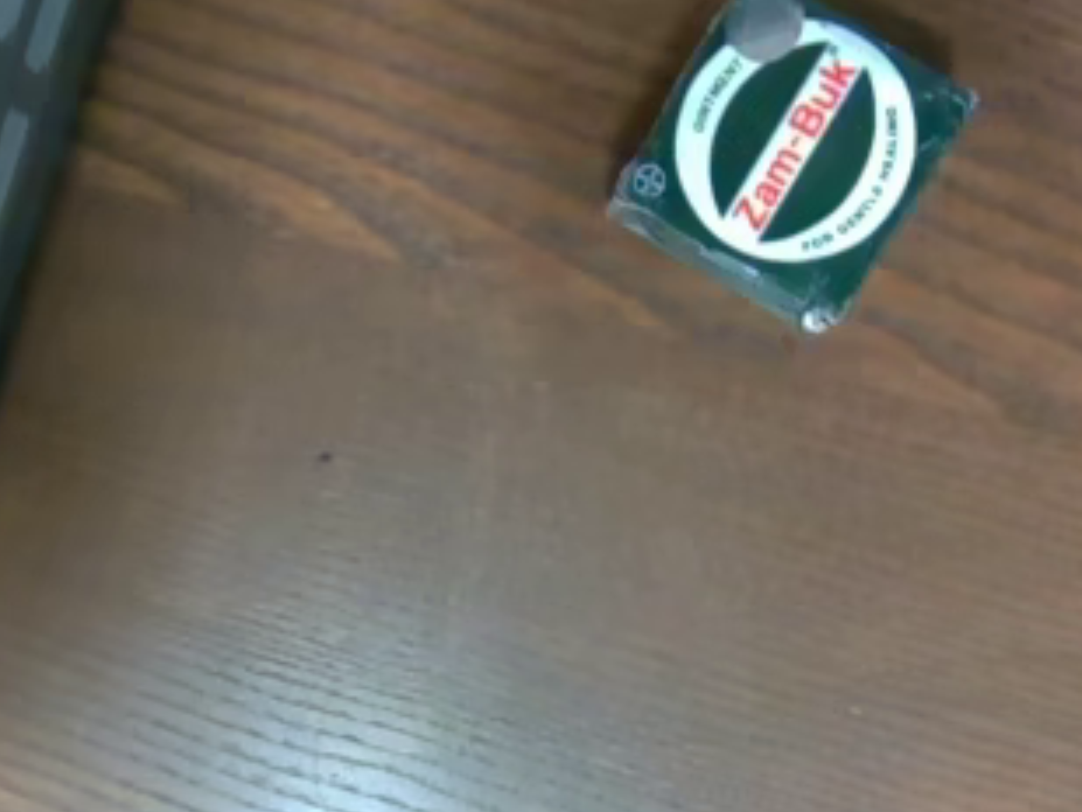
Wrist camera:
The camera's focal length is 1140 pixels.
the green Zam-Buk tin at [775, 176] how wide
[1] 252 millimeters [2] 124 millimeters [3] 30 millimeters [4] 61 millimeters
Answer:
4
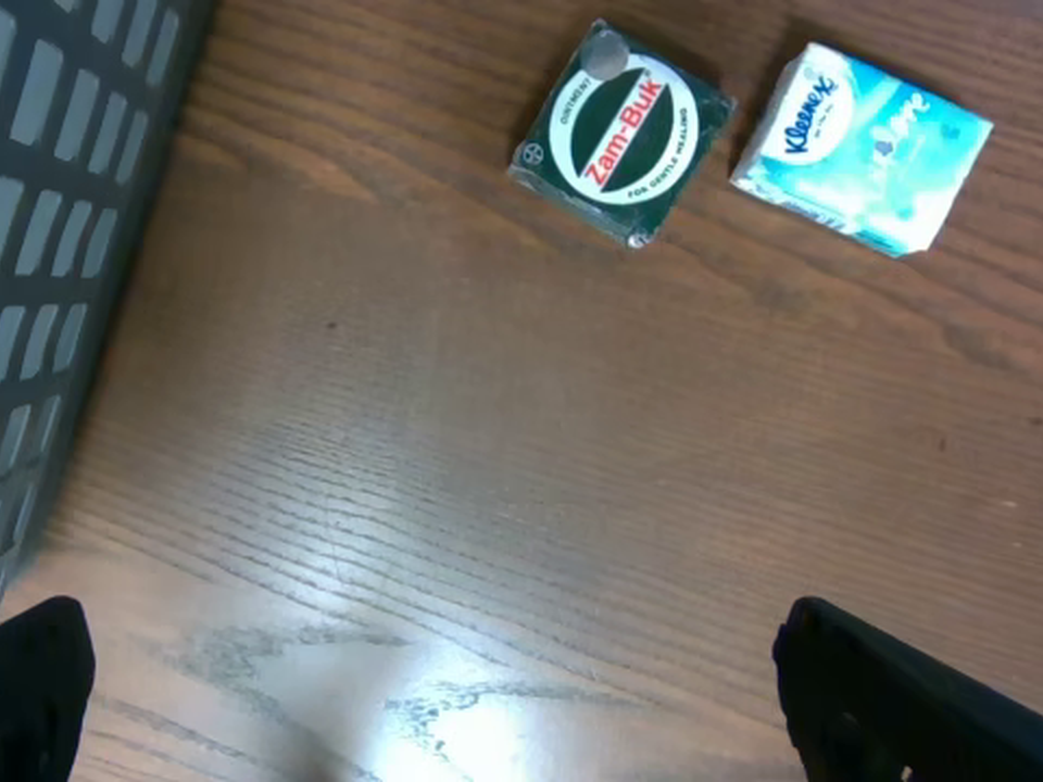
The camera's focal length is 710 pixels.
the Kleenex pack at [863, 150] how wide
[1] 75 millimeters [2] 41 millimeters
Answer:
1
